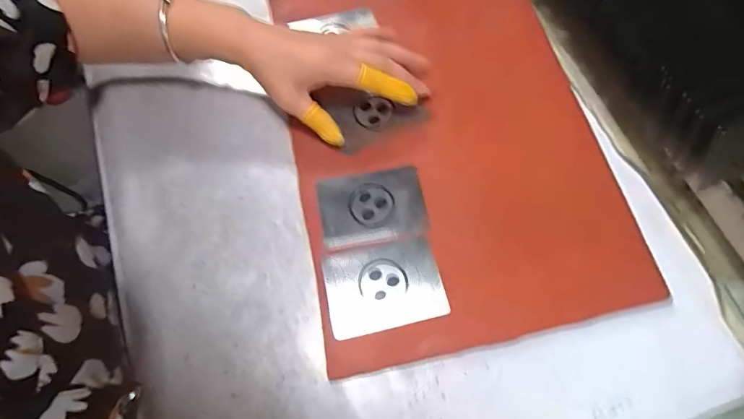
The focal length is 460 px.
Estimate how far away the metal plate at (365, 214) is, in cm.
38.0
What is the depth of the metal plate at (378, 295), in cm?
35.4
